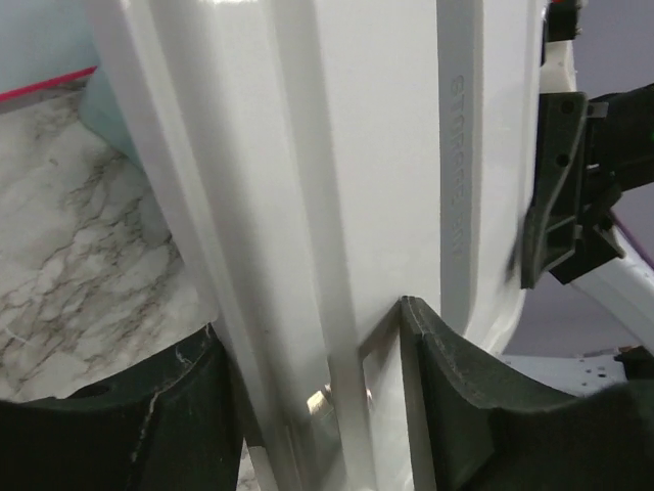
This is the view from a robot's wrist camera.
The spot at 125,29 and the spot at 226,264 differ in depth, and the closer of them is the spot at 125,29.
